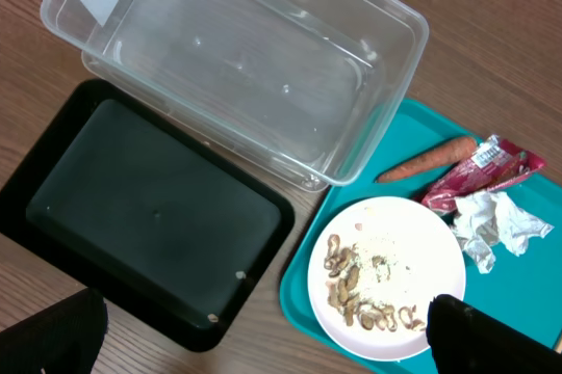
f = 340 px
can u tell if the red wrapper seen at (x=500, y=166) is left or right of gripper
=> right
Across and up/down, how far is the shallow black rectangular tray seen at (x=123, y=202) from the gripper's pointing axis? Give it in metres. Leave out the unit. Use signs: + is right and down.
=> -0.163, +0.110
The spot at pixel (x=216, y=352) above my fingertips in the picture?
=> nope
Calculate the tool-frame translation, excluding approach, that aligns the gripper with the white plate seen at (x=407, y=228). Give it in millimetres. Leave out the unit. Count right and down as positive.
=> +165, +147
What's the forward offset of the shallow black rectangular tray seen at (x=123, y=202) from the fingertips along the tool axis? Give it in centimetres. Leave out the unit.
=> 26.3
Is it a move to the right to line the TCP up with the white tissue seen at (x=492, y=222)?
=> yep
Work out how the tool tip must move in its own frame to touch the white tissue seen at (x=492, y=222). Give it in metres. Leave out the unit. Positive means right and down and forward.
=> +0.254, +0.131, +0.254
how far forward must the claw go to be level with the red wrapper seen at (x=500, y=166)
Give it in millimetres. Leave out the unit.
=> 298
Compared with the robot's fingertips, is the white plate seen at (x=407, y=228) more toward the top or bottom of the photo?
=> top
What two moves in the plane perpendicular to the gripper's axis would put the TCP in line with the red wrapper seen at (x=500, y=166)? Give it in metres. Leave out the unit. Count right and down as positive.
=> +0.275, +0.080
